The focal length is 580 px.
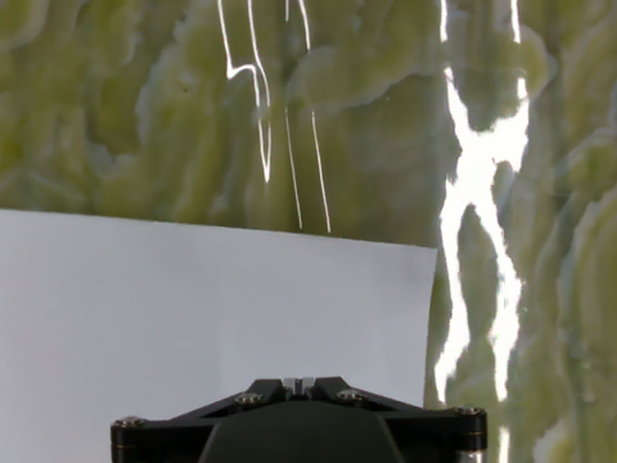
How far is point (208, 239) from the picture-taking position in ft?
1.106

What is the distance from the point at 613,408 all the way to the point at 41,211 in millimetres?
357

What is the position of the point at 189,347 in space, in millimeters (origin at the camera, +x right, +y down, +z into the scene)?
(-69, 67, 335)

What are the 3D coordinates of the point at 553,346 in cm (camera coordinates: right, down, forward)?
(14.6, 6.9, 34.8)

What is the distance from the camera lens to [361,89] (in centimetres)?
34.3

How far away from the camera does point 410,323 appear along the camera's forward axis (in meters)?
0.340

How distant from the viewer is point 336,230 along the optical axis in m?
0.340

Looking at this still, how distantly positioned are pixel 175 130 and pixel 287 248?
0.095 metres

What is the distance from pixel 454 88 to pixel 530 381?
180mm

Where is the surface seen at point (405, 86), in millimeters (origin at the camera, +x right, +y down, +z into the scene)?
(57, -85, 344)

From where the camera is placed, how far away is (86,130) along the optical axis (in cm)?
34.0

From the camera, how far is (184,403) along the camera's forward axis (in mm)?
335

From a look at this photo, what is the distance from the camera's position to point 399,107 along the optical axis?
344 mm

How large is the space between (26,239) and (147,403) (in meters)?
0.117

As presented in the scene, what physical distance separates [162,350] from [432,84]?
222 mm

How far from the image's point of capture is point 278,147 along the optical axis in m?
0.342

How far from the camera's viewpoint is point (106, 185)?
339 millimetres

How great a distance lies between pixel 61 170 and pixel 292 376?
180 millimetres
